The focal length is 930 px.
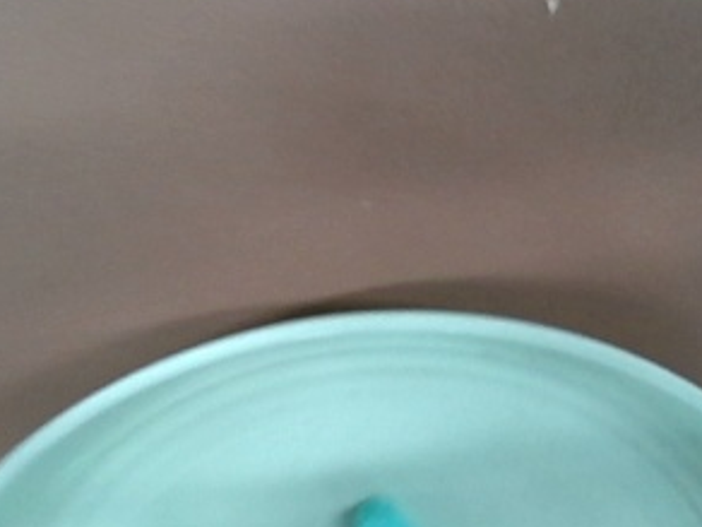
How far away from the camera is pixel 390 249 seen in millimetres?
173

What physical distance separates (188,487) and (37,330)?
4.1 cm

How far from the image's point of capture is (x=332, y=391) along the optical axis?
0.174 m

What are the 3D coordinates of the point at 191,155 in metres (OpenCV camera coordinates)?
(-0.028, -0.019, 0.168)

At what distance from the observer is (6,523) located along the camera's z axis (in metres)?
0.170

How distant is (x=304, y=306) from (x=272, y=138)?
32mm

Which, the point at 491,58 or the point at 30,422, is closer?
the point at 491,58

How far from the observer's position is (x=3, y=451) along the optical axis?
18.7 cm

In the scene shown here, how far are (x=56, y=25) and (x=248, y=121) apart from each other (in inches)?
1.37

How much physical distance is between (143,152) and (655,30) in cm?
9.1

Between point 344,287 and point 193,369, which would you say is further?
point 344,287

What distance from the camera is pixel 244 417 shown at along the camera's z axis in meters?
0.177

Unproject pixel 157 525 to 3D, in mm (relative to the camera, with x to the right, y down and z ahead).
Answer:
(-39, 53, 185)

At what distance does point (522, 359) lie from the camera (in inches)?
6.45

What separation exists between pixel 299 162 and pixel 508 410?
60 millimetres

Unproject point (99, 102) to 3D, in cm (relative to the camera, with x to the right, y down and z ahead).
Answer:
(-4.3, -2.7, 16.6)

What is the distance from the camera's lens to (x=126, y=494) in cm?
18.2

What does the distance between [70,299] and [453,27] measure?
0.279ft

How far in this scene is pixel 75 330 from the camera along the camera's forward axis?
17.9cm

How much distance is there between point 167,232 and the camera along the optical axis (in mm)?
172

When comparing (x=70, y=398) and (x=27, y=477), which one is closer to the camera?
(x=27, y=477)
